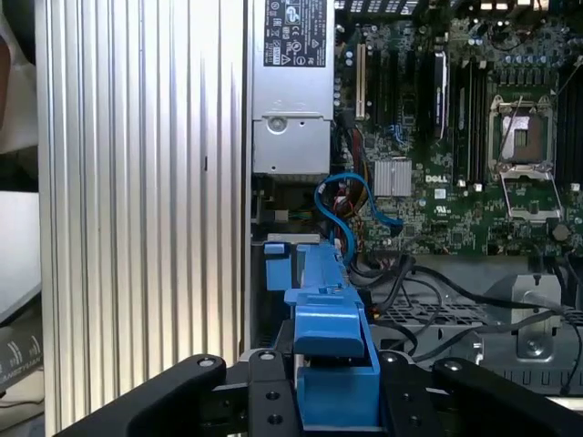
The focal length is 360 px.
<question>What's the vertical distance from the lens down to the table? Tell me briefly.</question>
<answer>It's 455 mm up.</answer>
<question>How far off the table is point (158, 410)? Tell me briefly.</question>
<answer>Its height is 365 mm.</answer>
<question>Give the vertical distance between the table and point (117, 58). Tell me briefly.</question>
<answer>Its height is 0 mm.</answer>
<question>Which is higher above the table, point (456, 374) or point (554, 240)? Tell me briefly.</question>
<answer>Point (456, 374) is higher.</answer>
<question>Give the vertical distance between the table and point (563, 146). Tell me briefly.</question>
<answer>It's 19 mm up.</answer>
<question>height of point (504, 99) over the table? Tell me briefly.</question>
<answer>It's 18 mm up.</answer>
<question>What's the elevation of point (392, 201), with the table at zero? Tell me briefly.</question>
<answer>It's 16 mm up.</answer>
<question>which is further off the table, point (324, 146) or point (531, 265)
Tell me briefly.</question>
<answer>It's point (324, 146).</answer>
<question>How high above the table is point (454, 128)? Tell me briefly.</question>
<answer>It's 19 mm up.</answer>
